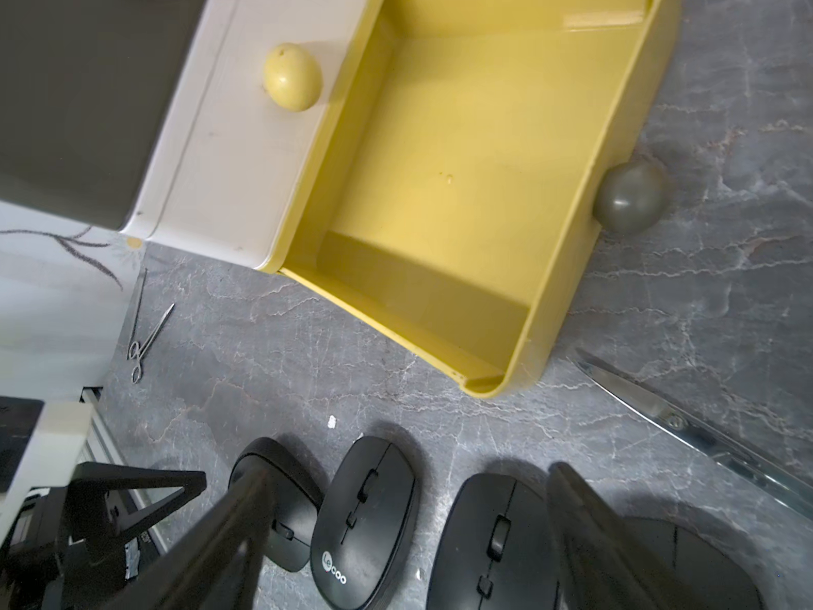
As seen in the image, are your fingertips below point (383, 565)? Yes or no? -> no
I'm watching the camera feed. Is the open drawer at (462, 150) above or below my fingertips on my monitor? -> above
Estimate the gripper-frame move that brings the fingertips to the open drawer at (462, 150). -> right: 3.9 cm; up: 6.2 cm; forward: 18.4 cm
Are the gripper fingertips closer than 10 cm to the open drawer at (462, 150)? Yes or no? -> no
